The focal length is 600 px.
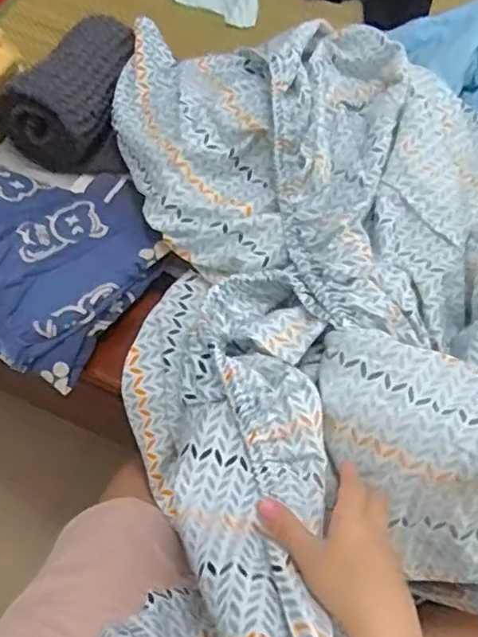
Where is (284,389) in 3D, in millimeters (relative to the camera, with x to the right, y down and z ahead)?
(37, 59, 493)

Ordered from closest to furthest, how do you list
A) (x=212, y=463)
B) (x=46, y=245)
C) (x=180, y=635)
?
1. (x=180, y=635)
2. (x=212, y=463)
3. (x=46, y=245)

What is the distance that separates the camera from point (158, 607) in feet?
1.46

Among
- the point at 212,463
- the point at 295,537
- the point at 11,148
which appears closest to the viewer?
the point at 295,537

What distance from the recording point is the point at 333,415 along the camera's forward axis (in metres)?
0.50

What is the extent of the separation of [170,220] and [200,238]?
4.1cm

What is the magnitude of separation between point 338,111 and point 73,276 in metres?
0.33

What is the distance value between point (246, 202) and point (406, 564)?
1.231 feet

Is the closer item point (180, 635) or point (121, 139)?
point (180, 635)

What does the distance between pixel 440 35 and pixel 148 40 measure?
0.41 meters

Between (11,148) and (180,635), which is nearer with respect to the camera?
(180,635)

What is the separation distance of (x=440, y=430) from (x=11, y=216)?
0.50m

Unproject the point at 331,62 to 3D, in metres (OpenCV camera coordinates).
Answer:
(0.103, -0.288, 0.687)

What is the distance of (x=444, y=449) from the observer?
450mm

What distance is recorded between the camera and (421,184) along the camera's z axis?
24.07 inches

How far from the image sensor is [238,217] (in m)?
0.61

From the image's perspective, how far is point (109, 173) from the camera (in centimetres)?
74.0

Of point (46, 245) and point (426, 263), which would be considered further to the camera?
point (46, 245)

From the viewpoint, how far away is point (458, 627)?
0.60 metres

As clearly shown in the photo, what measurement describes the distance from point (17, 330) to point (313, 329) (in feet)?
0.96

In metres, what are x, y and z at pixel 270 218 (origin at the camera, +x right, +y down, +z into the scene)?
(0.032, -0.100, 0.611)

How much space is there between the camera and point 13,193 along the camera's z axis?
0.70m

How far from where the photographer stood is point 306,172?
0.61 meters
